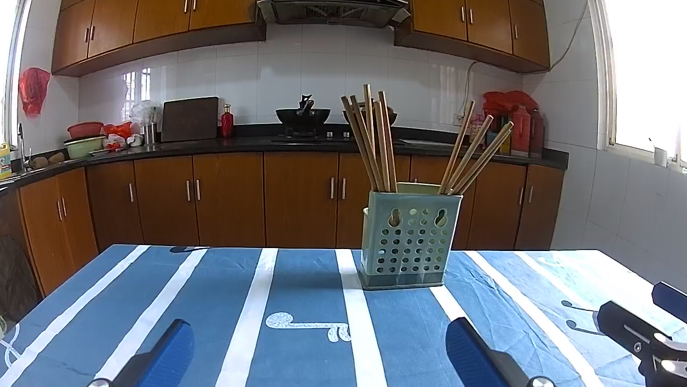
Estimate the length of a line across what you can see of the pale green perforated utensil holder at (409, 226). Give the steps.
Real size ≈ 15.4 cm
Opposite edges: (406, 288), (414, 183)
Size in pixels = √((414 - 406)² + (288 - 183)²) = 105 px
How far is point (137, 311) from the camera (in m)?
0.339
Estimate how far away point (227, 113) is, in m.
1.813
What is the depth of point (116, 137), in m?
1.712
